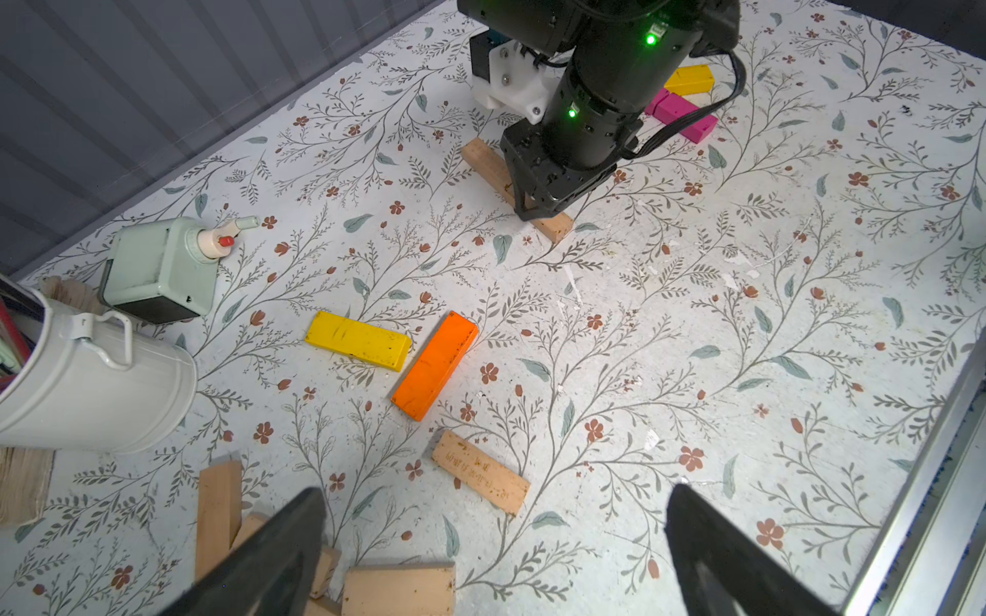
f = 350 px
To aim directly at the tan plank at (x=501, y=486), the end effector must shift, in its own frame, down.
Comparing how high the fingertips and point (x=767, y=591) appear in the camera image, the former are higher.
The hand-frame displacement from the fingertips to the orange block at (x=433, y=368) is 5.0 centimetres left, 8.6 centimetres down and 17.3 centimetres forward.
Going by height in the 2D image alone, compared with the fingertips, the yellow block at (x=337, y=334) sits higher.
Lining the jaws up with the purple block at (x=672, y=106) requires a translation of 20.0 centimetres right and 10.0 centimetres up.
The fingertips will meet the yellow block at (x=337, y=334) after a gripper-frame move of 13.7 centimetres left, 7.1 centimetres down and 19.9 centimetres forward.
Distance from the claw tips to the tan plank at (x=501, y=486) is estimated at 17.2 centimetres.
